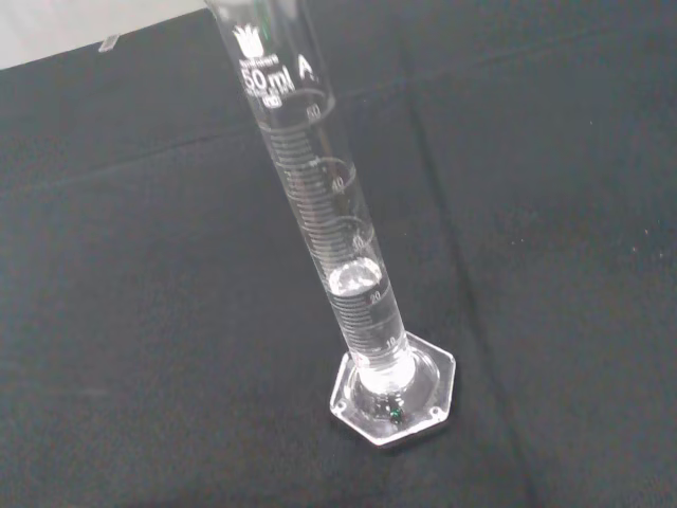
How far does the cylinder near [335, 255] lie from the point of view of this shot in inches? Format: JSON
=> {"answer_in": 9.4}
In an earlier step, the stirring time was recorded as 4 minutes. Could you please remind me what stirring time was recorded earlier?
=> 4 minutes
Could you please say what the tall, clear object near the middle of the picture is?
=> A graduated cylinder
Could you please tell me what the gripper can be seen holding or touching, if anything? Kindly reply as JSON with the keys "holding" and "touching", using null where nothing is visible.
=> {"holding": null, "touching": null}
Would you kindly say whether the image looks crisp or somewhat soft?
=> Somewhat soft
